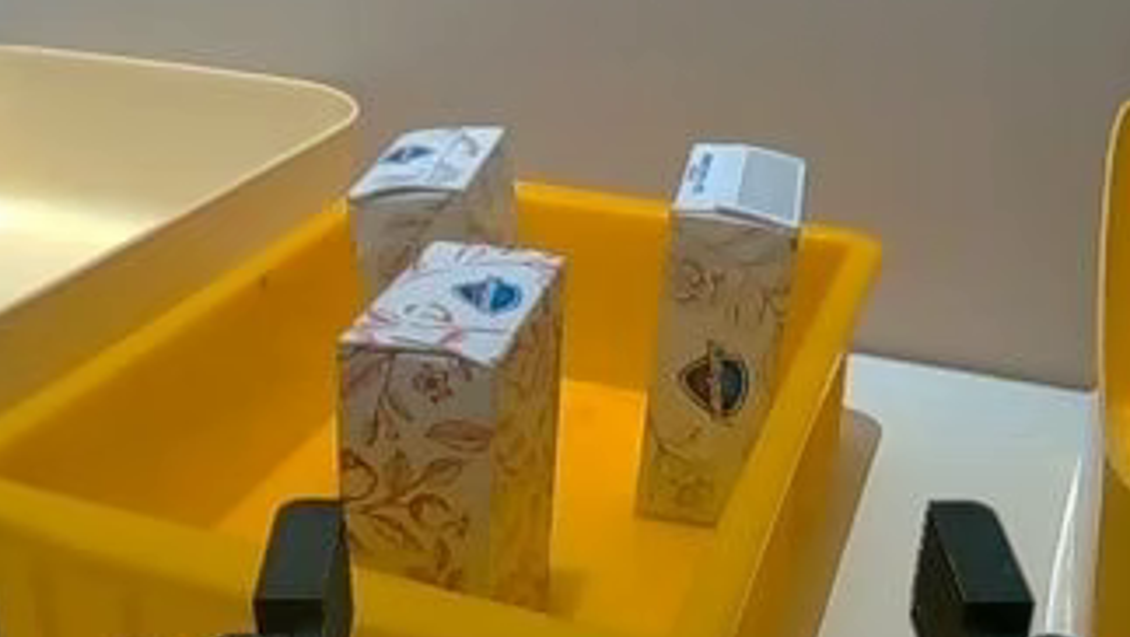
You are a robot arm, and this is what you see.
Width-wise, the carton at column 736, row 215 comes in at 3.3 centimeters.
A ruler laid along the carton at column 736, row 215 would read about 11.1 centimeters.
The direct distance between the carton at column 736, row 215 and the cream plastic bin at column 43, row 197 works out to 38.9 centimeters.
